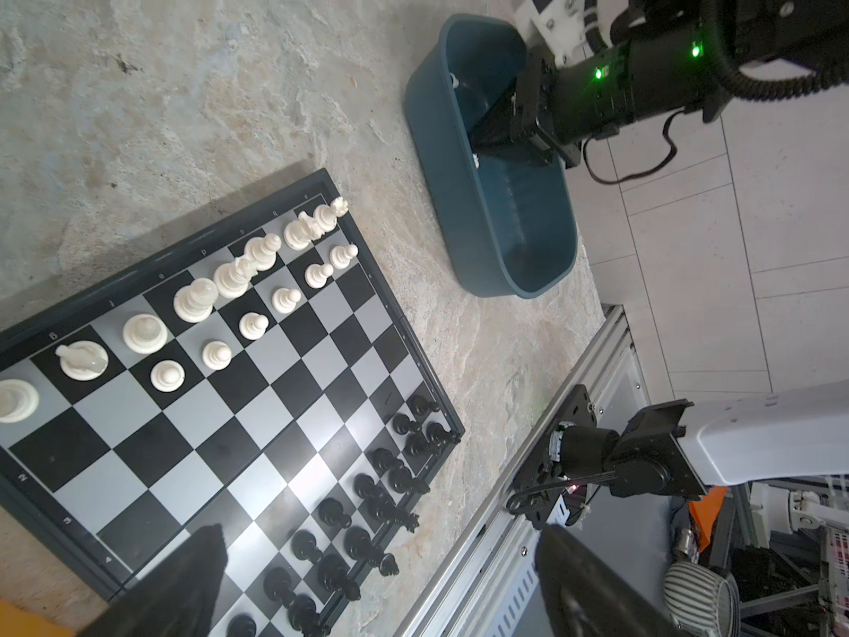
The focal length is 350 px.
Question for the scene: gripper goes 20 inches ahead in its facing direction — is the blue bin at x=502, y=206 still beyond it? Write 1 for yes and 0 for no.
0
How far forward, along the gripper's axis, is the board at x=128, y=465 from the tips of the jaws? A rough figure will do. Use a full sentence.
Along the gripper's pointing direction, the board at x=128, y=465 lies ahead of the fingertips by 8 centimetres.
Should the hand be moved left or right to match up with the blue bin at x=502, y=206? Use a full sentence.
Aligning the TCP with the blue bin at x=502, y=206 requires a shift to the right.
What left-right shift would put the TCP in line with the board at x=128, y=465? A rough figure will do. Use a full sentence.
Lining my fingers up with the board at x=128, y=465 takes a sideways move of 13 centimetres to the left.
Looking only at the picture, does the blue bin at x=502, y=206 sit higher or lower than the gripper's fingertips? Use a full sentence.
The blue bin at x=502, y=206 is higher in the picture.
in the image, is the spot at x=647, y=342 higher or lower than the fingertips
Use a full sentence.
In the image, the spot at x=647, y=342 appears higher than the fingertips.
